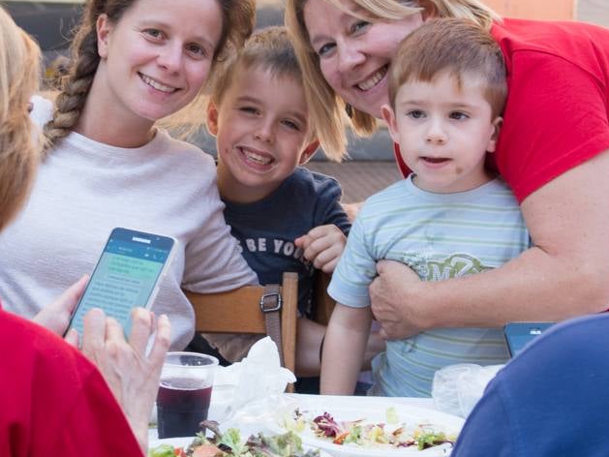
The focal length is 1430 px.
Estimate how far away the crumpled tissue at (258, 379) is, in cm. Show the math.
Edge pixels: (265, 336), (265, 432)
Actual size across the line of sight ≈ 17.0 cm
Size in pixels = 432 - 336 = 96 px
Depth = focal length * actual size / size in pixels = 1430 * 17.0 / 96 = 253.2 cm
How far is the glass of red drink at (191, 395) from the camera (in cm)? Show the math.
Edge pixels: (193, 352), (175, 438)
Actual size across the line of sight ≈ 15.0 cm
Size in pixels = sqrt((193 - 175)^2 + (438 - 352)^2) = 88 px
Depth = focal length * actual size / size in pixels = 1430 * 15.0 / 88 = 243.8 cm
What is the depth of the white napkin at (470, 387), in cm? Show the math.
Edge pixels: (435, 374), (497, 373)
Actual size across the line of sight ≈ 11.6 cm
Size in pixels = sqrt((497 - 435)^2 + (374 - 373)^2) = 62 px
Depth = focal length * actual size / size in pixels = 1430 * 11.6 / 62 = 267.5 cm
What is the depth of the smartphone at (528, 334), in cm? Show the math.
Edge pixels: (510, 357), (552, 322)
Actual size across the line of sight ≈ 9.3 cm
Size in pixels = sqrt((552 - 510)^2 + (357 - 322)^2) = 55 px
Depth = focal length * actual size / size in pixels = 1430 * 9.3 / 55 = 241.8 cm
